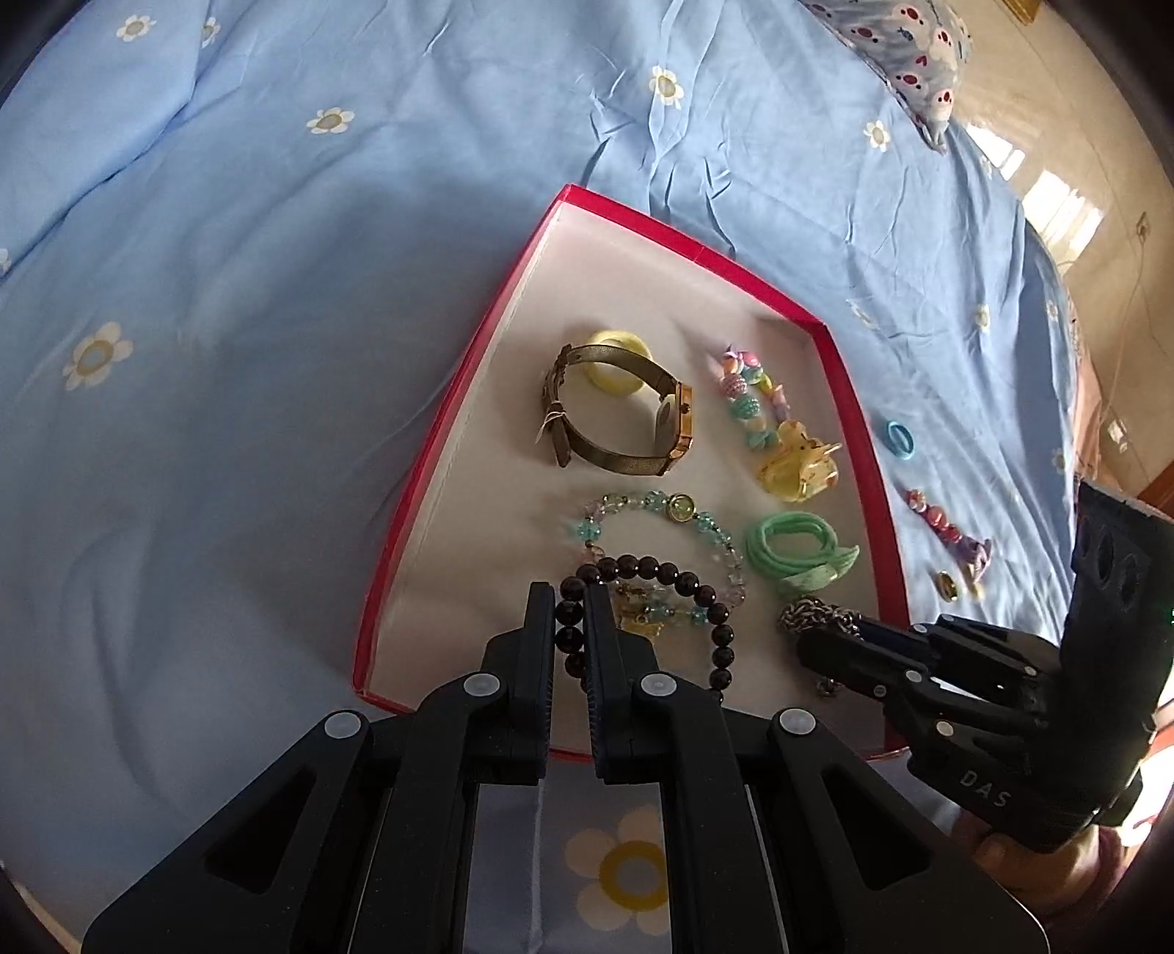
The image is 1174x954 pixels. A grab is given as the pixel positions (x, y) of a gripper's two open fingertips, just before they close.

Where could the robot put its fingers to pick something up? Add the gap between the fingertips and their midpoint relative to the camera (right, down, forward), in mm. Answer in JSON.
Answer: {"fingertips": [[515, 383], [695, 428]], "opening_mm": 79, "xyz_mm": [18, -31, 178]}

